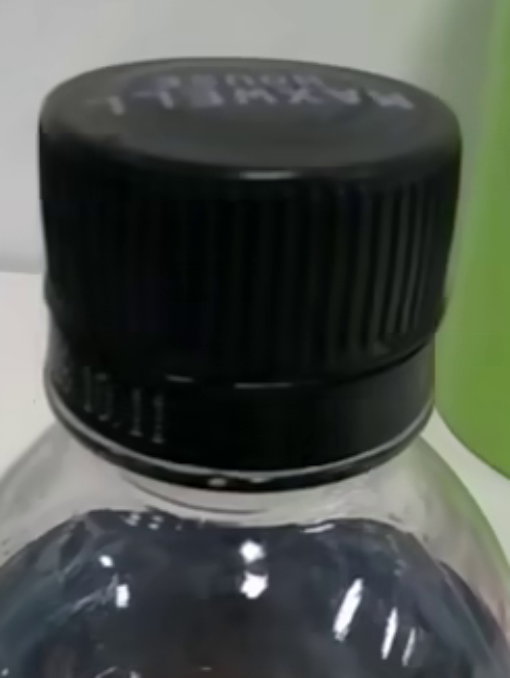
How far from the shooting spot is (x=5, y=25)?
0.397m

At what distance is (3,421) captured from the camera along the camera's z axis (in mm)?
332

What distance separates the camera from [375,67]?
0.386 meters

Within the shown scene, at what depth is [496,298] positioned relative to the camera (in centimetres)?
29.8

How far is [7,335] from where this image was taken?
39.3 cm

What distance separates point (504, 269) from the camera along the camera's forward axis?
291 millimetres

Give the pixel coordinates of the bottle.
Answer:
(215, 674)

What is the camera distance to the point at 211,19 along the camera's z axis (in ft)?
1.262
